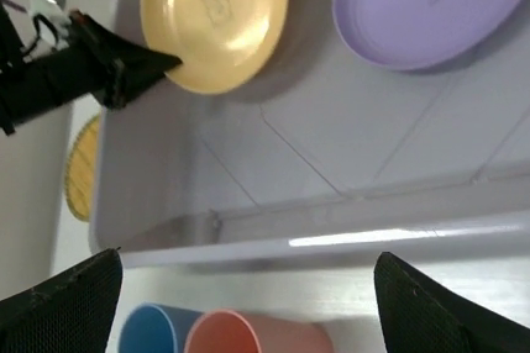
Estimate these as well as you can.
**Question:** Were the photo reflected across its vertical midline, where would the blue cup end up, left or right?
**Answer:** right

**Question:** From the camera's perspective, should a hand pushing the blue cup sideways toward the gripper start on its right or left side?
**Answer:** left

